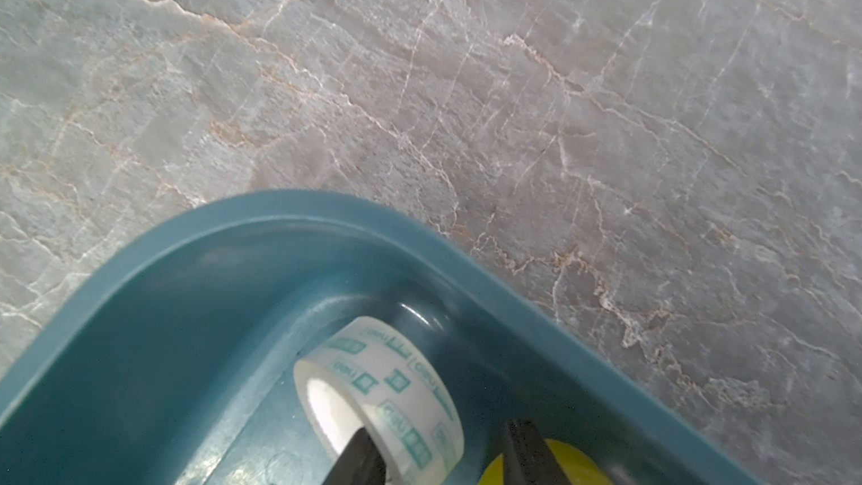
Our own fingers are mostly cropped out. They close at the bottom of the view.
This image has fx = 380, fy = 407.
Question: Left or right of the claw is the tape roll at x=368, y=383?
Answer: left

Question: Let me know the depth of the tape roll at x=368, y=383.
Answer: 3.4 inches

